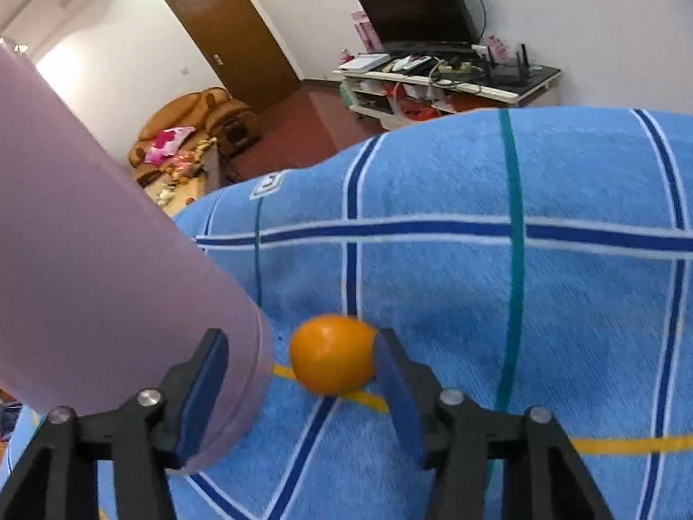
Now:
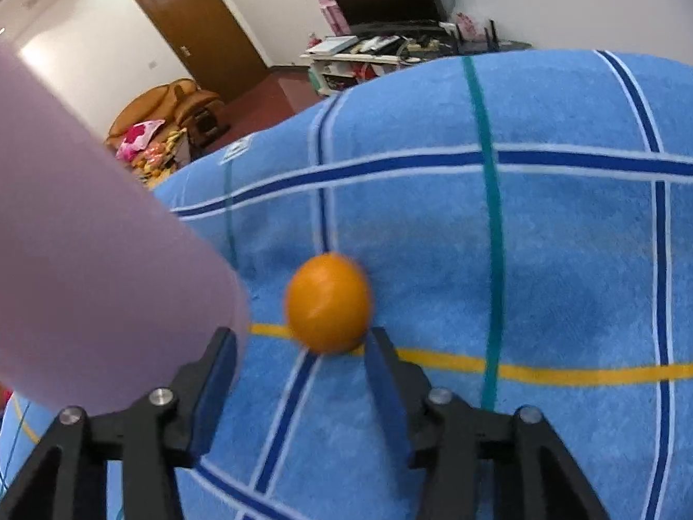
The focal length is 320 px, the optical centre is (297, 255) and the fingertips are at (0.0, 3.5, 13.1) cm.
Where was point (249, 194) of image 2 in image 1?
[279, 236]
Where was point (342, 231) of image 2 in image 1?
[367, 287]
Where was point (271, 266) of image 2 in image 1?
[295, 310]
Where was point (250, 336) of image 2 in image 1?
[272, 376]
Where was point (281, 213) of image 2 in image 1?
[309, 261]
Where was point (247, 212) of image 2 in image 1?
[275, 254]
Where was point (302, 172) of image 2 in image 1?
[332, 223]
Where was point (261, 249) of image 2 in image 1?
[287, 292]
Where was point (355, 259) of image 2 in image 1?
[378, 315]
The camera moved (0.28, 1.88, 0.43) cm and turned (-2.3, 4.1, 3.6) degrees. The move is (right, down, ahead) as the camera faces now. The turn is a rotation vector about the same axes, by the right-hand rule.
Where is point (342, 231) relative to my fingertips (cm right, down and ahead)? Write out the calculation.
Match in image 1: (367, 287)
Lens distortion: small
Corrected for the turn = (367, 287) rotated by (2.3, -4.1, -3.6) degrees = (345, 270)
Shift in y = 270 − 231 = 39 px
Pixels from centre = 270 − 255 = 15 px
Depth = (focal length × move down − pixels from centre × move ahead) / shift = (320 × 1.88 − 15 × 0.43) / 39 = (601.6 − 6.45) / 39 = 595.15 / 39 = 15.3 cm
Right of the camera = (x − centre x) × depth / focal length = (342 − 297) × 15.3 / 320 = 2.2 cm
Down from the camera = (y − centre y) × depth / focal length = (231 − 255) × 15.3 / 320 = -1.1 cm
Offset = (right, down, depth) − fingertips = (2.2, -1.1, 15.3) − (0.0, 3.5, 13.1) = (2.2, -4.6, 2.2) cm
Would the fingertips close on that exact spot? no
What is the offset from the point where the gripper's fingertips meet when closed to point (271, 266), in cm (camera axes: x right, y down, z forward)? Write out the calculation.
Match in image 1: (295, 310)
Lens distortion: small
Corrected for the turn = (295, 310) rotated by (2.3, -4.1, -3.6) degrees = (275, 298)
Shift in y = 298 − 266 = 32 px
Pixels from centre = 298 − 255 = 43 px
Depth = (focal length × move down − pixels from centre × move ahead) / shift = (320 × 1.88 − 43 × 0.43) / 32 = (601.6 − 18.49) / 32 = 583.11 / 32 = 18.2 cm
Right of the camera = (x − centre x) × depth / focal length = (271 − 297) × 18.2 / 320 = -1.5 cm
Down from the camera = (y − centre y) × depth / focal length = (266 − 255) × 18.2 / 320 = 0.6 cm
Offset = (right, down, depth) − fingertips = (-1.5, 0.6, 18.2) − (0.0, 3.5, 13.1) = (-1.5, -2.9, 5.1) cm
Would the fingertips close on that exact spot? no
